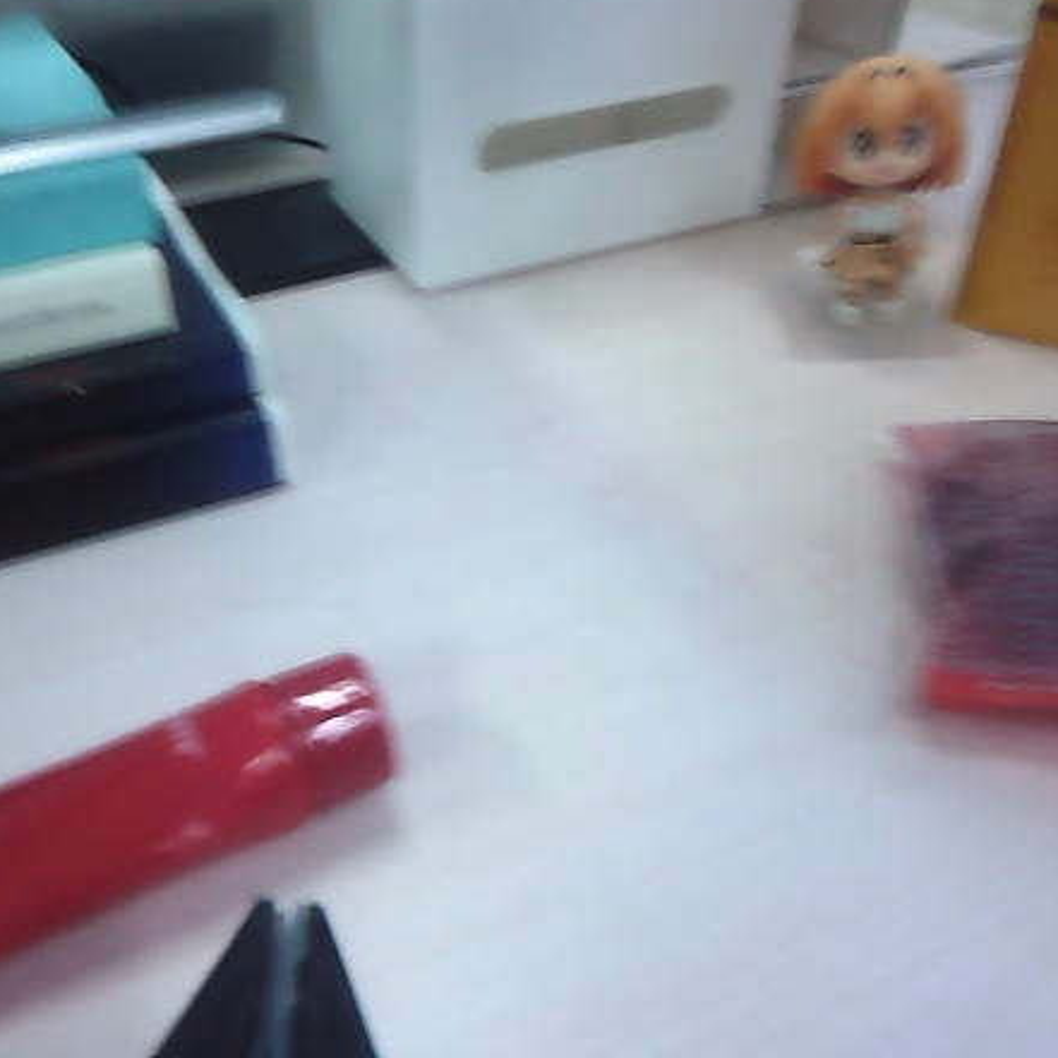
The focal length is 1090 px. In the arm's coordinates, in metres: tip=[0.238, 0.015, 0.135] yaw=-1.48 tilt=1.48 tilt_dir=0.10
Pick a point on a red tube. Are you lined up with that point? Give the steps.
Red tube: pixel (97, 826)
Where the gripper would land if it went straight down: below the image
Error right in the image ≈ -0.059 m
Error up in the image ≈ 0.089 m
Image right, in the arm's axes = (cos(yaw), sin(yaw)) = (cos(-1.48), sin(-1.48)) = (0.091, -0.996)
Image up, in the arm's axes = (-sin(yaw), cos(yaw)) = (0.996, 0.091)
Move = error right × image right + error up × image up = -0.059 × (0.091, -0.996) + 0.089 × (0.996, 0.091) = (0.083, 0.067) m
Target = tip + move = (0.238, 0.015) + (0.083, 0.067) = (0.321, 0.082) m
Distance to move = √(0.083² + 0.067²) = 0.107 m
Lined up (within 0.02 m)? 0.107 ≥ 0.02, so no
